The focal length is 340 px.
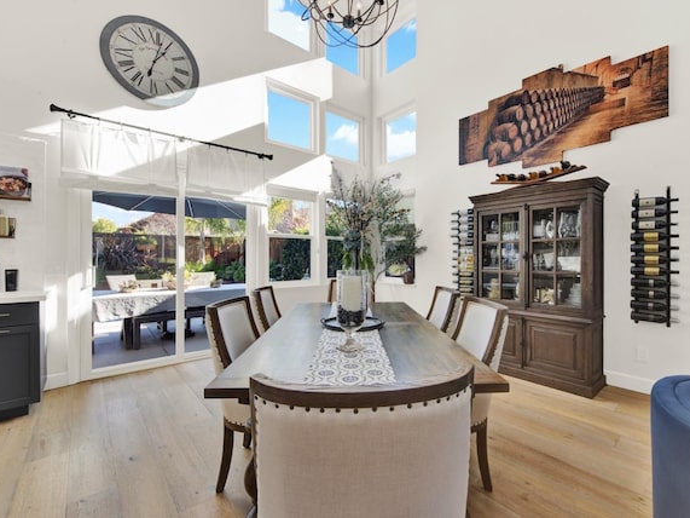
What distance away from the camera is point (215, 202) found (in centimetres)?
423

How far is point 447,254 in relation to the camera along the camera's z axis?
14.9 ft

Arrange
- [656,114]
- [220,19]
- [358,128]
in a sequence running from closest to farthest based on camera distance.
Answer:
[656,114] → [220,19] → [358,128]

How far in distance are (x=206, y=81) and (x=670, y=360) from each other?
544 centimetres

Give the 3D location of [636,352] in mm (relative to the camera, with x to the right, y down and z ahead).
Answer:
(2587, 830, 2886)

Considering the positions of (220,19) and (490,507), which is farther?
(220,19)

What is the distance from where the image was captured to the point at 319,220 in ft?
17.4

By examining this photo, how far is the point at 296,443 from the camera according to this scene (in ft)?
2.36

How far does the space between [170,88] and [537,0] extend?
4072 mm

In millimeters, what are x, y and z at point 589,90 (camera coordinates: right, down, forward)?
(2351, -1622, 3149)

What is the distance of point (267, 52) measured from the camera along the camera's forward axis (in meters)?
4.64

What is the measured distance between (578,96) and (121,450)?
4730 mm

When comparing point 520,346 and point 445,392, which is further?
point 520,346

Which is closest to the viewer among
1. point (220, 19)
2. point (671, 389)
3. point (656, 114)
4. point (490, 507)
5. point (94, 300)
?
point (671, 389)

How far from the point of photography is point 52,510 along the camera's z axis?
1.68 metres

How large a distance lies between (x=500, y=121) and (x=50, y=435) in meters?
4.93

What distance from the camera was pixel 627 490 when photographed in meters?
1.68

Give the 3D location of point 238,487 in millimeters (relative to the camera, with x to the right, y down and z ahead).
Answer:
(-556, 1201, 1816)

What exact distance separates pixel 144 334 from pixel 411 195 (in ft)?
13.3

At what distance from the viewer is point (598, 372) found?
2.95 metres

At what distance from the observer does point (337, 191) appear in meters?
5.45

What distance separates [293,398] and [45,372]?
347 centimetres

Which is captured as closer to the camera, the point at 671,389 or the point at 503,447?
the point at 671,389
